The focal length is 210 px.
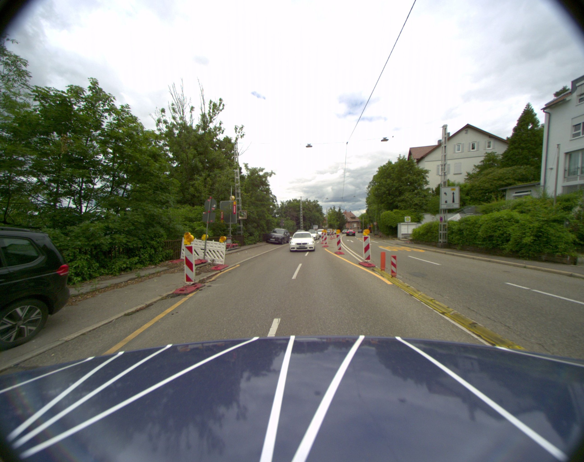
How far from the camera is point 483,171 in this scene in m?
32.2

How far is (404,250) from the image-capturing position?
1648 cm

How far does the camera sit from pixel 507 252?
33.4ft

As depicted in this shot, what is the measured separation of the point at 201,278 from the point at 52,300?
425 centimetres

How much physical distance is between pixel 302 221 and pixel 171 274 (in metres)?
46.4

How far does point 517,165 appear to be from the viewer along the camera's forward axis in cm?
2703

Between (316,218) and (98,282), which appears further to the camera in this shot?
(316,218)

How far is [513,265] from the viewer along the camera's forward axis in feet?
29.5

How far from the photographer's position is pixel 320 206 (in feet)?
217

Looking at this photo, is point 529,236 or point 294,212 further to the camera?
point 294,212

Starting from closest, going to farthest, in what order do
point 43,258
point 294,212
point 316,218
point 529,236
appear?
point 43,258, point 529,236, point 294,212, point 316,218

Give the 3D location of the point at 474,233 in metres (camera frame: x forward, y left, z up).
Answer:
(12.55, -11.12, 0.02)

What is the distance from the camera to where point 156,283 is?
6.46 meters

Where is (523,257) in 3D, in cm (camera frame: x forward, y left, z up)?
(973, -1094, -112)

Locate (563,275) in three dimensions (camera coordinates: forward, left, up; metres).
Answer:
(7.13, -9.39, -1.46)

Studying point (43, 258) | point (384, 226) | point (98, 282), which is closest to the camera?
point (43, 258)

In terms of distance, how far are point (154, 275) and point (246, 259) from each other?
5.14 m

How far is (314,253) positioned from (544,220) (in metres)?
11.2

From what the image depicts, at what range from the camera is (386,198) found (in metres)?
34.3

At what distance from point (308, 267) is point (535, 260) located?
1028 cm

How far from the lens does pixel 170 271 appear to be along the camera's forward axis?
7830mm

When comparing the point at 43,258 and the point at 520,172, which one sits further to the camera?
the point at 520,172

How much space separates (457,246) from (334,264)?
1072cm
